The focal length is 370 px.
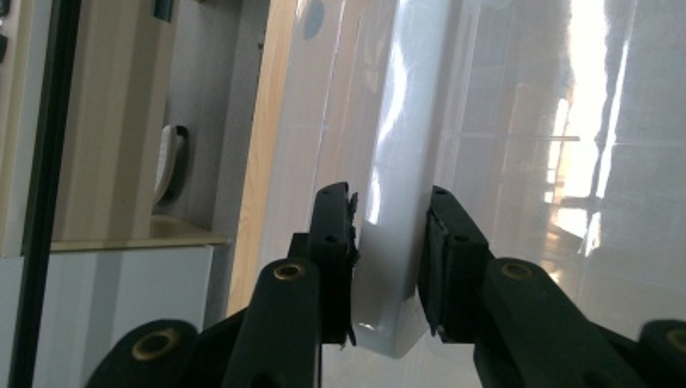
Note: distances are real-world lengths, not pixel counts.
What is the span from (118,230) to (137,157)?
262 millimetres

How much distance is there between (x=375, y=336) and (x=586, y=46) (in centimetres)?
26.2

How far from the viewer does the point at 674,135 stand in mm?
219

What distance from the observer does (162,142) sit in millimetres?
1820

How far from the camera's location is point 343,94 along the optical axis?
0.394 metres

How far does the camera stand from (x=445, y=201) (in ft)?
0.333

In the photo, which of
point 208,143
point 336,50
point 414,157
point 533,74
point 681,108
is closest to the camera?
point 414,157

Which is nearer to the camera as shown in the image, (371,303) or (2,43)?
(371,303)

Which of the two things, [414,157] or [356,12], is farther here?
[356,12]

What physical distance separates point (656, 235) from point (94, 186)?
140.3 centimetres

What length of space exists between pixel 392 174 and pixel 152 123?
1.426 m

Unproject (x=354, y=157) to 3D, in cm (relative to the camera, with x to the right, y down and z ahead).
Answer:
(1.2, -3.7, 37.7)

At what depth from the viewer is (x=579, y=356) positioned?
5.3 centimetres

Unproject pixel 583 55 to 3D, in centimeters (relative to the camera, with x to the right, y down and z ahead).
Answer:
(16.5, -9.6, 25.2)

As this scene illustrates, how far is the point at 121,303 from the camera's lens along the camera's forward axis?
1.276 m

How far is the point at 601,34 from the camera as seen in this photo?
0.806ft

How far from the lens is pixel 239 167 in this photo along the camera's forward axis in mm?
1572

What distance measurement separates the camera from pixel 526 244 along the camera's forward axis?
0.268 m

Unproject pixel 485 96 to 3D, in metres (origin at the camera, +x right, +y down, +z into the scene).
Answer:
(0.114, -0.079, 0.295)

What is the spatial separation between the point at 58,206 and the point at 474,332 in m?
1.396

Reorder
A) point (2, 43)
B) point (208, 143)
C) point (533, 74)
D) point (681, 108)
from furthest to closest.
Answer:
point (208, 143) > point (2, 43) > point (533, 74) > point (681, 108)

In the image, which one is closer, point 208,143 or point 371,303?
point 371,303

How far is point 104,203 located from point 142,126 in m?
0.290
